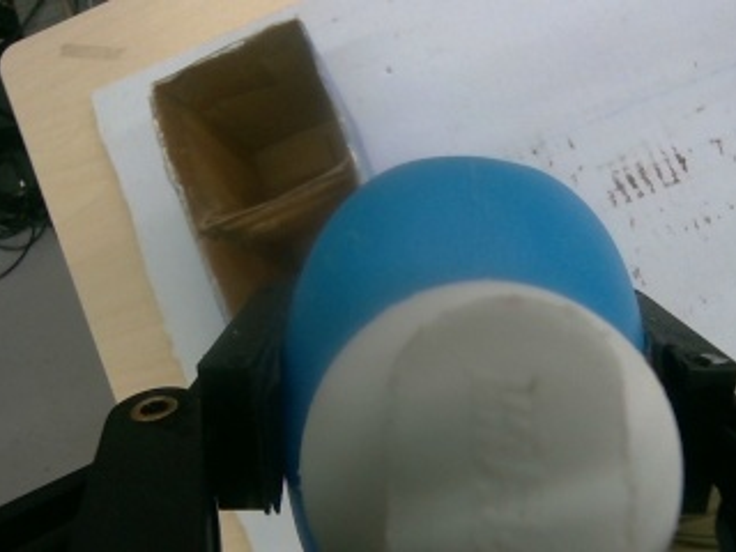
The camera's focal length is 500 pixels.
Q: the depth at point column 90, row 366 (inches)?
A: 48 inches
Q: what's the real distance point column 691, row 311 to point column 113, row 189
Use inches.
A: 22 inches
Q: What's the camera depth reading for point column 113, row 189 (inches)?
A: 20 inches
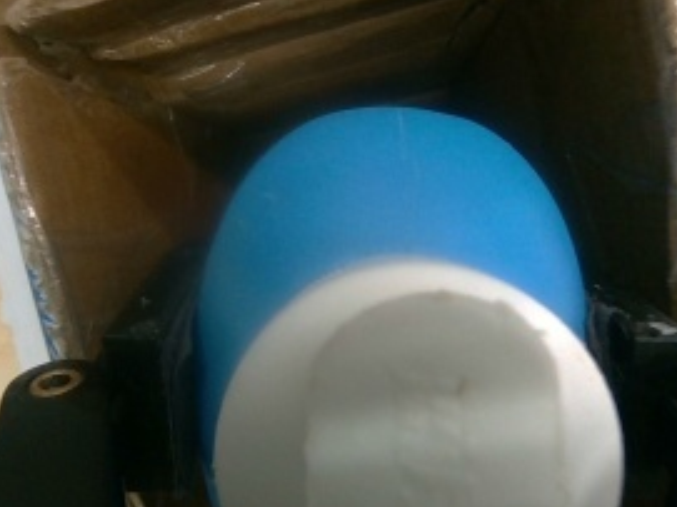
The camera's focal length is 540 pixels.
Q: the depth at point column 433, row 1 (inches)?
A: 5 inches
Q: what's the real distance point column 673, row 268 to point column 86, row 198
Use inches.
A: 4 inches
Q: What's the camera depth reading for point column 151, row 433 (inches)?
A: 3 inches
